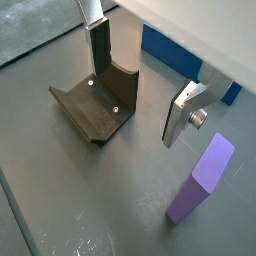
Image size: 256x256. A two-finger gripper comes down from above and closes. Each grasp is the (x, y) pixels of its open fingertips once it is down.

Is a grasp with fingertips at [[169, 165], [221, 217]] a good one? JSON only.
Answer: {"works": true}

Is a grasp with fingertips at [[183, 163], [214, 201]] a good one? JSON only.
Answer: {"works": true}

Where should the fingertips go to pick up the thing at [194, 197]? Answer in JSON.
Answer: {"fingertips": [[184, 160], [218, 195]]}

